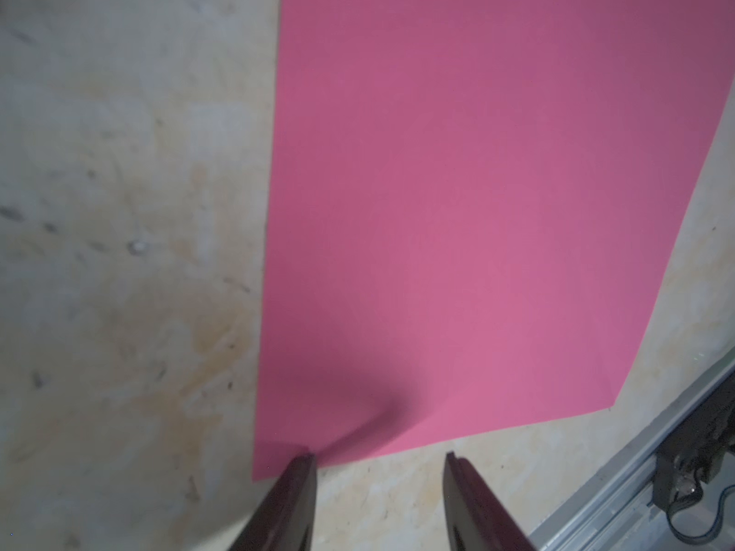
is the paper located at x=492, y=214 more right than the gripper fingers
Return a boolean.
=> True
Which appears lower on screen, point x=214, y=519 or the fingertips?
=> Point x=214, y=519.
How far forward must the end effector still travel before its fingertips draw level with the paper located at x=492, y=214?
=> About 3 centimetres.
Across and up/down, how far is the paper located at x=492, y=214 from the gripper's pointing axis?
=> 4 centimetres to the right, then 6 centimetres up.
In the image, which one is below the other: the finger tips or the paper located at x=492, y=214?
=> The finger tips.
